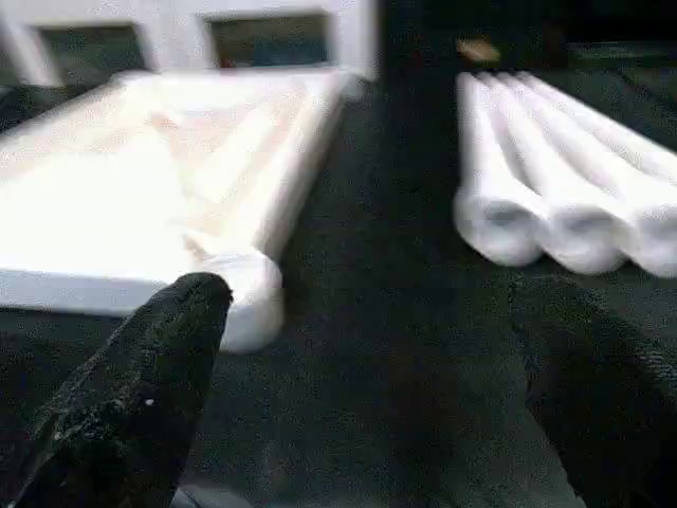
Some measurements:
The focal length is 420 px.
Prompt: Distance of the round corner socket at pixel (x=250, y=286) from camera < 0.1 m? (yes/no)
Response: no

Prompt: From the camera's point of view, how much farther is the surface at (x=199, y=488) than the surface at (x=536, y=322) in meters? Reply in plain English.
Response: The distance from the camera to the surface at (x=199, y=488) exceeds that to the surface at (x=536, y=322) by 0.101 m.

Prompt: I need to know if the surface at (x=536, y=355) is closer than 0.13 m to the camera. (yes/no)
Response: yes

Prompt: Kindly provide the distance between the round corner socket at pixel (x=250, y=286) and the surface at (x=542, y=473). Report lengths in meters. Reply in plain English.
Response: distance from the round corner socket at pixel (x=250, y=286) to the surface at (x=542, y=473) is roughly 0.183 m

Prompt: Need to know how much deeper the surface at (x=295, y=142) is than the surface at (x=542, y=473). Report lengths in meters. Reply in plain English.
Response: Along the optical axis, the surface at (x=295, y=142) lies beyond the surface at (x=542, y=473) by 0.258 m.

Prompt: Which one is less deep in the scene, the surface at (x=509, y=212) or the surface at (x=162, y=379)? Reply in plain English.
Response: Between the surface at (x=509, y=212) and the surface at (x=162, y=379), the one closer to the camera is the surface at (x=162, y=379).

